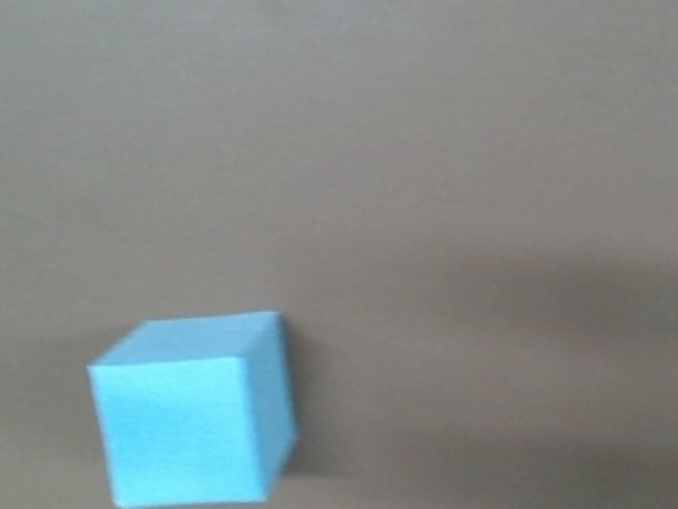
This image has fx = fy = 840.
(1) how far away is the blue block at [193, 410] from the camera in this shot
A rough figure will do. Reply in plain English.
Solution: From the viewpoint of this photo, the blue block at [193, 410] is 31 cm away.
